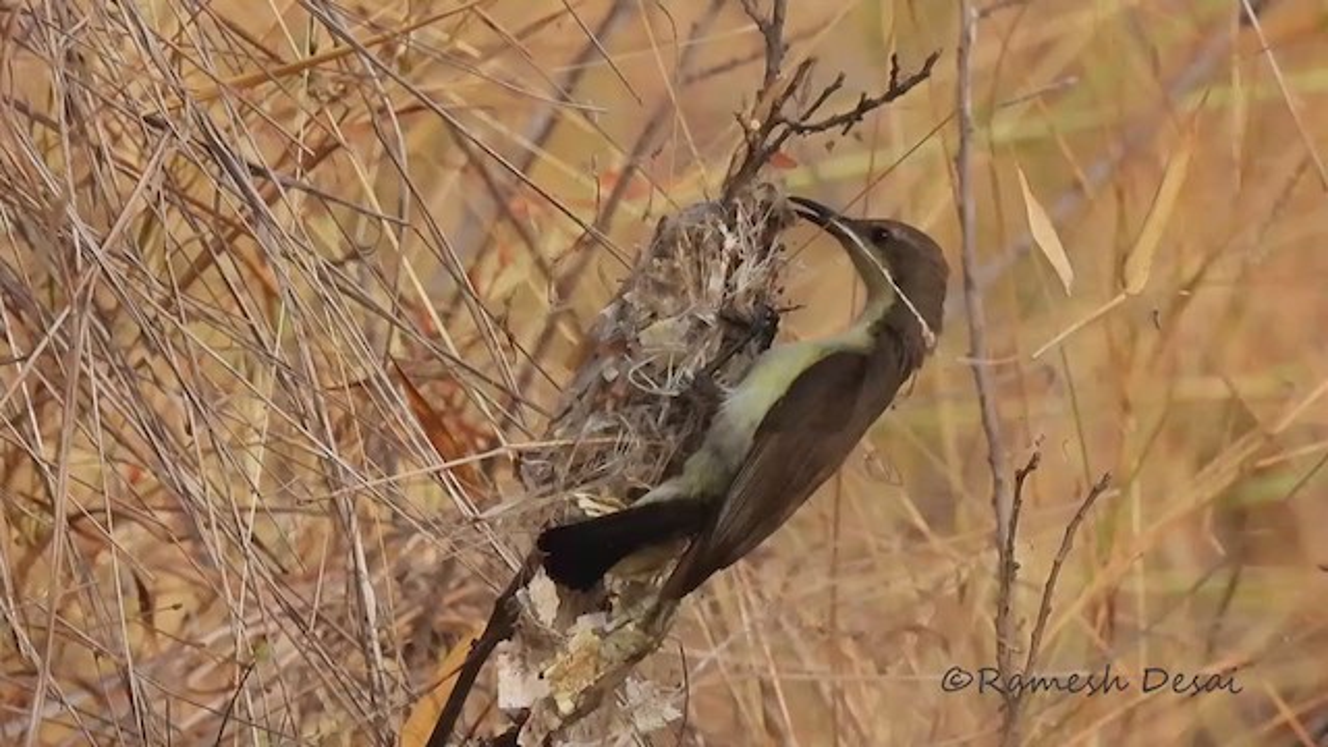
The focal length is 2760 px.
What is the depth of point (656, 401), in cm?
44.3
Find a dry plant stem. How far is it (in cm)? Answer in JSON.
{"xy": [1059, 565], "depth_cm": 49.5}
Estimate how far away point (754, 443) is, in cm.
46.0
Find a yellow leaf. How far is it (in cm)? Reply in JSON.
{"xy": [1158, 216], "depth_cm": 53.5}
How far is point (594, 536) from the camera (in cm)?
42.0
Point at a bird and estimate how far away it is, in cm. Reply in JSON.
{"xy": [777, 420], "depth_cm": 47.0}
